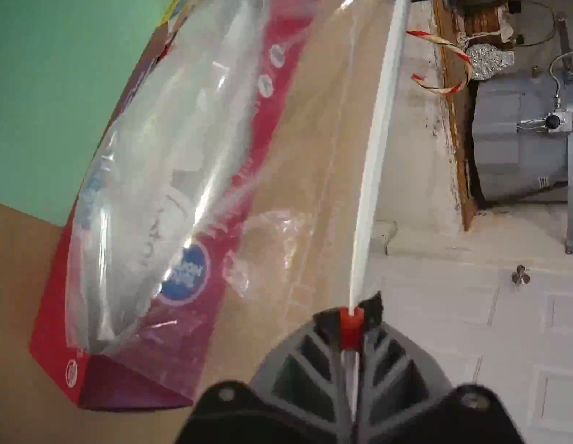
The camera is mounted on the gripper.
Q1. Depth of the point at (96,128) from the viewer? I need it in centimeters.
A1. It's 21.6 cm away.

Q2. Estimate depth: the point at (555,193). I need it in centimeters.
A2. 135.5 cm from the camera.

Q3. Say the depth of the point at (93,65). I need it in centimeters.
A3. Close to 21.0 cm.

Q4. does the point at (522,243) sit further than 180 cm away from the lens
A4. no

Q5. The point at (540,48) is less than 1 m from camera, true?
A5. no

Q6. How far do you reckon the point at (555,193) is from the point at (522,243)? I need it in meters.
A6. Somewhere around 0.274 m.

